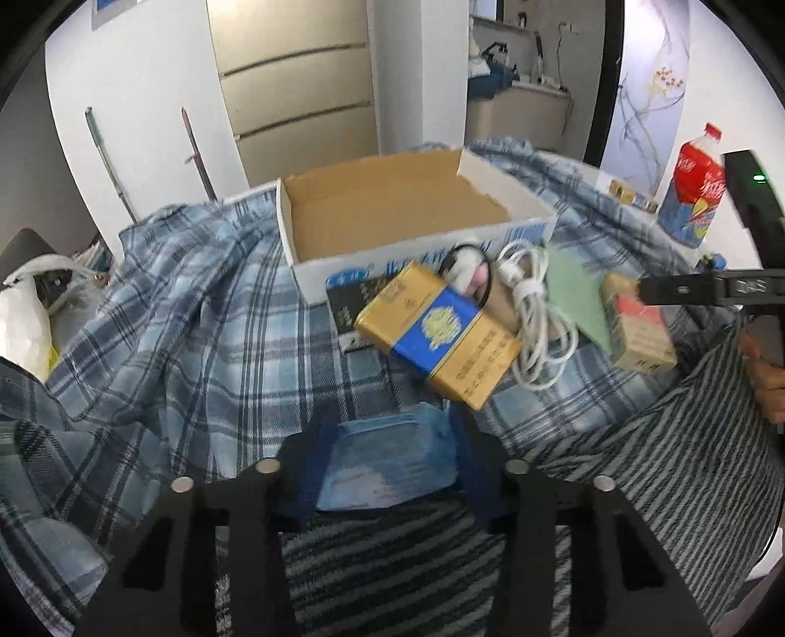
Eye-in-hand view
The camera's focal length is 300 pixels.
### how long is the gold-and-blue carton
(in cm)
Somewhere around 8.5 centimeters.

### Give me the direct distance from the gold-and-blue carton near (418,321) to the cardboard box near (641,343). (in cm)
The distance is about 17.0 centimeters.

